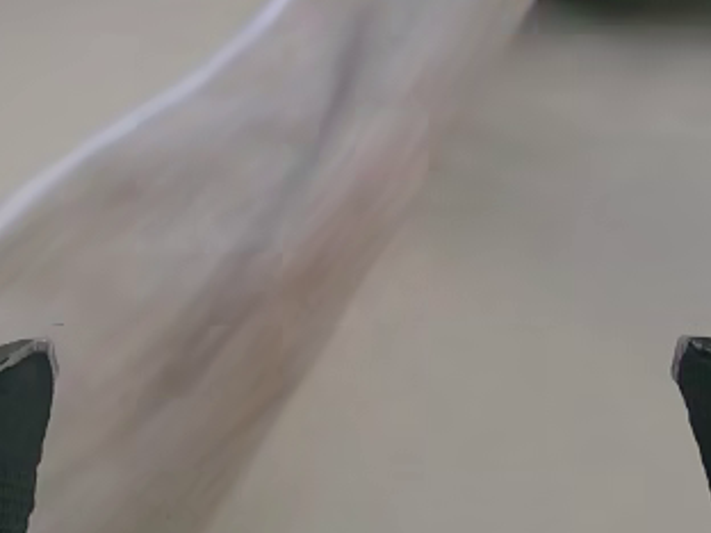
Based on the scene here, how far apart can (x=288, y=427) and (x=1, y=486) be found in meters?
0.095

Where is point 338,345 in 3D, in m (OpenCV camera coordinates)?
(-0.004, 0.017, 0.191)

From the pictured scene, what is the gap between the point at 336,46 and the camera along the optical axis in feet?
0.989

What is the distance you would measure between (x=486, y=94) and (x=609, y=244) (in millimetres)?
75

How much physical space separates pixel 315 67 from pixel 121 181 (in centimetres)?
7.8

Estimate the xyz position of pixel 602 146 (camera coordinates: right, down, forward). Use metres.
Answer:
(0.063, -0.030, 0.238)

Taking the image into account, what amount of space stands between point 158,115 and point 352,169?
0.075 m

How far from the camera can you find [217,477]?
0.166 m

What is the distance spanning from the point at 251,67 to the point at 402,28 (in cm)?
5.2

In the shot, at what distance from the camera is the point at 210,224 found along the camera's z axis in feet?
0.747

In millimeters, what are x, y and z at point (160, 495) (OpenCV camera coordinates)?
(-36, 42, 164)

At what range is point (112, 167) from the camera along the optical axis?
256 mm

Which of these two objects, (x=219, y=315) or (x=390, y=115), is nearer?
(x=219, y=315)

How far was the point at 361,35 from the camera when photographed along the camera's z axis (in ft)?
1.002

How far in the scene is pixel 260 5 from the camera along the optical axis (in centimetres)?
33.7

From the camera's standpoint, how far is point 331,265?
0.211 metres

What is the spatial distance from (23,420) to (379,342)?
0.351ft

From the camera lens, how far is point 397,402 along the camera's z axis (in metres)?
0.177

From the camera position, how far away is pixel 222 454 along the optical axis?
0.559 ft
